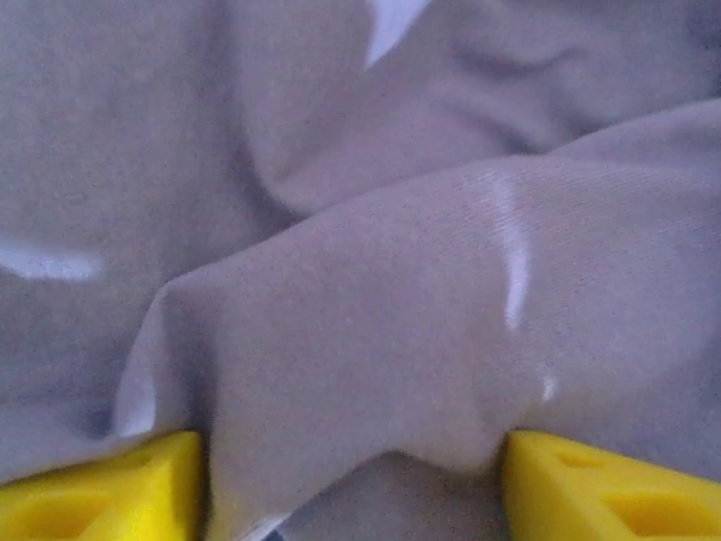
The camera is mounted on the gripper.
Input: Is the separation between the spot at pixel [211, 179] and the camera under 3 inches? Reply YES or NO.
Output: NO
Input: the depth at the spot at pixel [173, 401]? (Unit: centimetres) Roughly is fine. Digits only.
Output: 9
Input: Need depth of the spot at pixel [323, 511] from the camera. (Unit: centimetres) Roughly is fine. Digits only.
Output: 9
